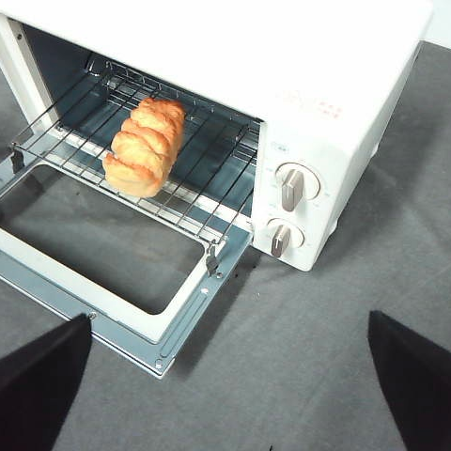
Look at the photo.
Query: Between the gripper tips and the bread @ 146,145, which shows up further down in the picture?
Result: The gripper tips are further down in the picture.
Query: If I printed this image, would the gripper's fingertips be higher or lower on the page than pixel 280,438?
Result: The gripper's fingertips are higher in the image.
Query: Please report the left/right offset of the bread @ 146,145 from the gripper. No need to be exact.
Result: 8 centimeters left.
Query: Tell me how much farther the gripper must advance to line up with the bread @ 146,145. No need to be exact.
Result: Around 28 centimeters to go.
